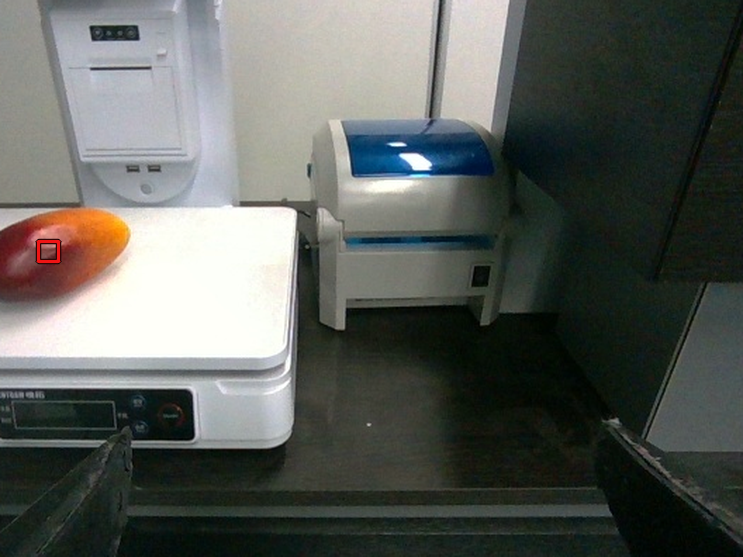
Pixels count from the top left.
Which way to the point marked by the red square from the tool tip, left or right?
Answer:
left
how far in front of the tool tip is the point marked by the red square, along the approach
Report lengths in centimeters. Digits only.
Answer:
28.3
